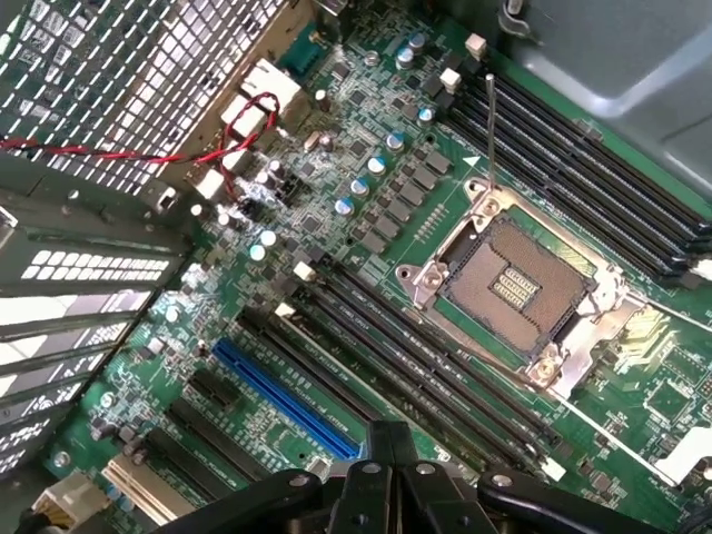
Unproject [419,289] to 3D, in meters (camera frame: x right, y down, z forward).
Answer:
(0.032, 0.009, 0.220)

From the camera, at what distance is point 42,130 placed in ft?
0.437

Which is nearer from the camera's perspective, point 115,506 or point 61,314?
point 61,314

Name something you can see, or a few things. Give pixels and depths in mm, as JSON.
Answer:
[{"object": "open socket", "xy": [512, 284], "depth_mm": 217}, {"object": "perforated case wall", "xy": [135, 66], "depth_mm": 147}]

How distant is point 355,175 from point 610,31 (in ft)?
0.404

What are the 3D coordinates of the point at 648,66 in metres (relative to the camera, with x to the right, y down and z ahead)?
(0.117, -0.082, 0.172)

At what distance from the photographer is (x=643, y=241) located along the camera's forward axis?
208mm

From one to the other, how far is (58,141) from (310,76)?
12.8cm

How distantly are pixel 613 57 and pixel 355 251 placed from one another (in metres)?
0.141

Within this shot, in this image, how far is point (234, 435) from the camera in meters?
0.228

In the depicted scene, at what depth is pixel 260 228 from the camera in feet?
0.752

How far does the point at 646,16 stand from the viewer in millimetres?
154

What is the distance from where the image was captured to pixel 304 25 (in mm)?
214

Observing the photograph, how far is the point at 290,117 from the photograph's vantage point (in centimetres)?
21.2

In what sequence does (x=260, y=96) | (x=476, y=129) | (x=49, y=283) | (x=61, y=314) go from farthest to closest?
(x=476, y=129), (x=260, y=96), (x=61, y=314), (x=49, y=283)

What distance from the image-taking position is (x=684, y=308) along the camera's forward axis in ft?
0.690

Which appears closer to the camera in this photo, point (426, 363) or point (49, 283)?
point (49, 283)

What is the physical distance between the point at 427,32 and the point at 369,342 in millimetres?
161
